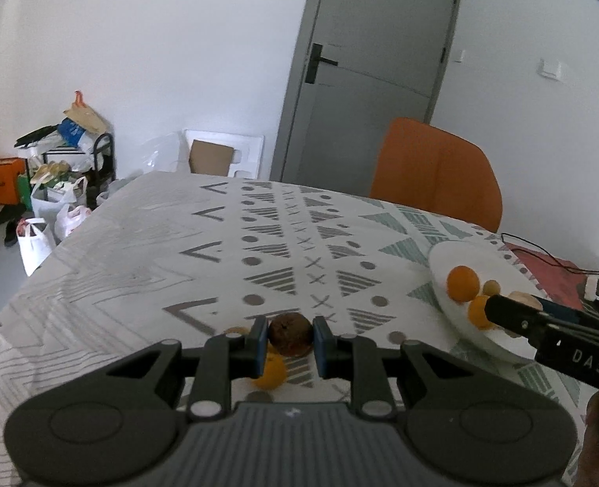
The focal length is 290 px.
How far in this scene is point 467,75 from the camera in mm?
1202

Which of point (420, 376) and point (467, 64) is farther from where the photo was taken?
point (467, 64)

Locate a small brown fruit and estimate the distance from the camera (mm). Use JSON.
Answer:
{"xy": [290, 334], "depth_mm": 131}

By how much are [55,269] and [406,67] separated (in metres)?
1.799

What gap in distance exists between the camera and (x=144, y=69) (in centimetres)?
125.4

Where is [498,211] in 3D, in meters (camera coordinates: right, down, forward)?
(0.615, -0.105, 0.748)

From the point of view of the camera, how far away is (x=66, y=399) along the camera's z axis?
47mm

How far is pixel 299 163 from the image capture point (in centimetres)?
167.0

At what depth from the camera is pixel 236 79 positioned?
1.378 metres

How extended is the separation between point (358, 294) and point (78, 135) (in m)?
1.689

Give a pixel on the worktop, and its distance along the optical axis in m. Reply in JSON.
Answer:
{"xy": [138, 266], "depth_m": 0.247}

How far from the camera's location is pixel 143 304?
211 millimetres

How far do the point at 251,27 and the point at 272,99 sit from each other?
44.1 cm

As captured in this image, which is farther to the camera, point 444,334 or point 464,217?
point 464,217

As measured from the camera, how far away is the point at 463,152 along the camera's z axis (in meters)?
0.767

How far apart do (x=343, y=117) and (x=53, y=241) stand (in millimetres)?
1645

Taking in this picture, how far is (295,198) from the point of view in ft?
1.465

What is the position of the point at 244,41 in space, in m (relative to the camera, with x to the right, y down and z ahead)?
(-0.283, -1.077, 1.265)

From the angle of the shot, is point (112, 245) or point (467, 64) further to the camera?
point (467, 64)
